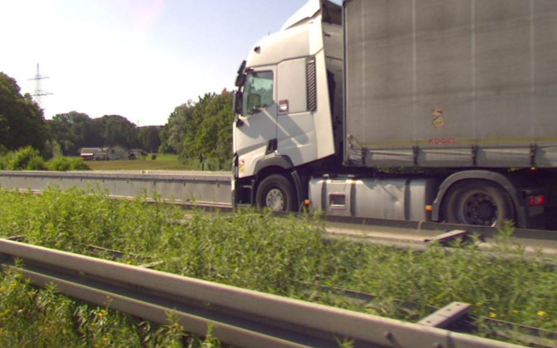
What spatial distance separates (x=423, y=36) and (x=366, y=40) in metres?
1.04

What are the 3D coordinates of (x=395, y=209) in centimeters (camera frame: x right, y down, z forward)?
(176, 50, 896)

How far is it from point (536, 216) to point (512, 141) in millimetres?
974

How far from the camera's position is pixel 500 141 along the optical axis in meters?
7.70

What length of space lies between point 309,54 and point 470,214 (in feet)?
12.6

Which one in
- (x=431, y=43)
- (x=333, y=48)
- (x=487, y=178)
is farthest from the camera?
(x=333, y=48)

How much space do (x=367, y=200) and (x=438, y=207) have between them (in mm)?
1155

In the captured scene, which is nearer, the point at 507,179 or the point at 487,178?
the point at 487,178

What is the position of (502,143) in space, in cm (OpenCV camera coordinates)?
(293, -39, 774)

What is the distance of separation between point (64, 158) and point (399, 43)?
3531 centimetres

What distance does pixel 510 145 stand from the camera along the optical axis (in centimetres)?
767

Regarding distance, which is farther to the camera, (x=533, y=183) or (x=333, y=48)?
(x=333, y=48)

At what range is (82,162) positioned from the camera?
3848 centimetres

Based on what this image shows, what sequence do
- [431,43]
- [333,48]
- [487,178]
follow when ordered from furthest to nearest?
1. [333,48]
2. [487,178]
3. [431,43]

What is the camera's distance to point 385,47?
9.09 meters

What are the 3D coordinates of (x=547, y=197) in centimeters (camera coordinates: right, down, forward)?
(360, 30, 791)

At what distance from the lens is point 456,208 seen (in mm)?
8254

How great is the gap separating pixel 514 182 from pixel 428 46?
2.23 meters

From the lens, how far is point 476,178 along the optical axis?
9293 millimetres

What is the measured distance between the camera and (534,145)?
24.8 ft

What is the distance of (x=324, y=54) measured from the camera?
32.5ft

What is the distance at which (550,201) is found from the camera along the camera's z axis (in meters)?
7.81
